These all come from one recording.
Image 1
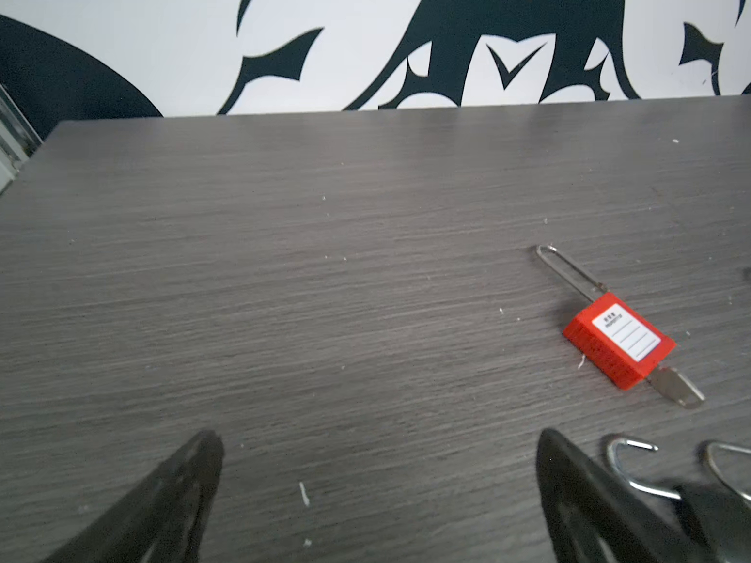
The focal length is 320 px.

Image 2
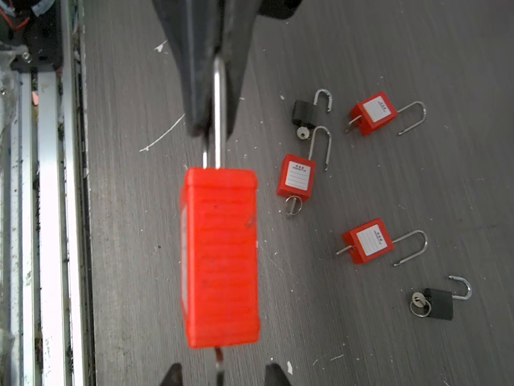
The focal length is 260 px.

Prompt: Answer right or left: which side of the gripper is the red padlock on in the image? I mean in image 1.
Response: right

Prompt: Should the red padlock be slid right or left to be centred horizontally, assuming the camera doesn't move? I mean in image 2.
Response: left

